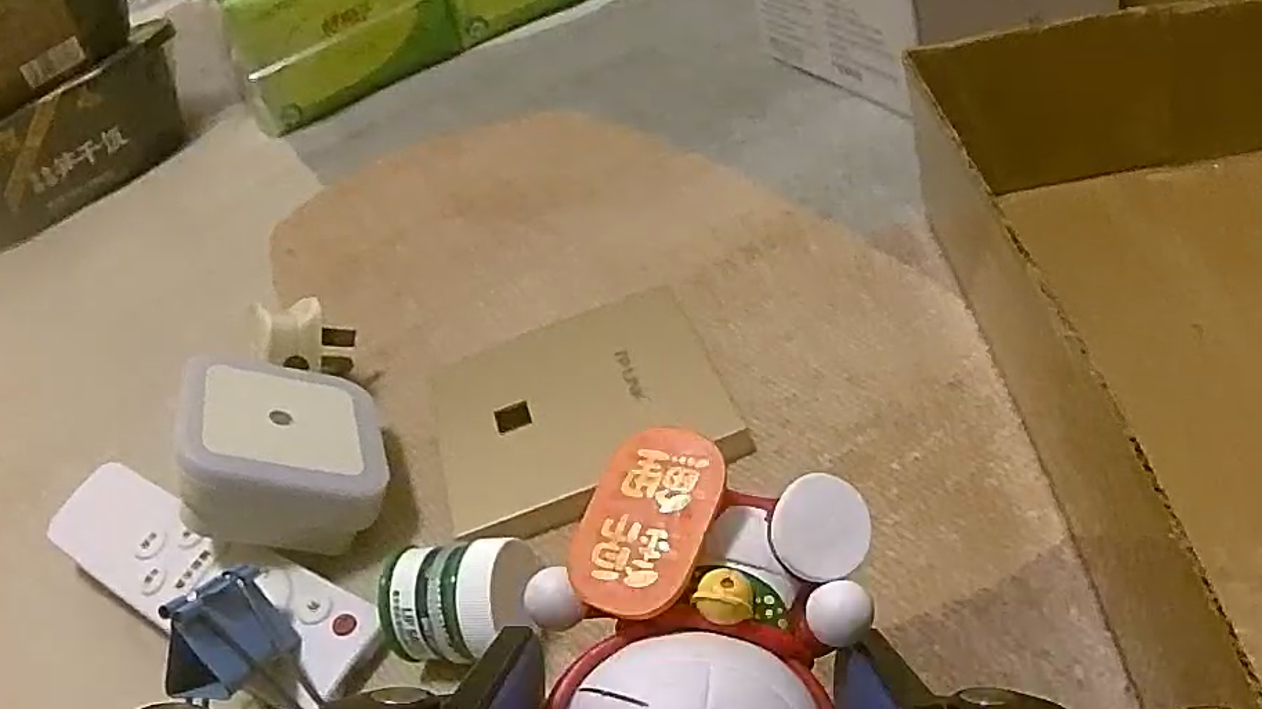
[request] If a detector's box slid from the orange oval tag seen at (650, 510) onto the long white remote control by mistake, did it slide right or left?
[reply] Left
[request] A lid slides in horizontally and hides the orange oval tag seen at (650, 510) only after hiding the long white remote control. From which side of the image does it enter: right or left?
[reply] Left
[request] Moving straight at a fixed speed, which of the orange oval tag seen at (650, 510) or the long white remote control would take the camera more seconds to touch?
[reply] The long white remote control
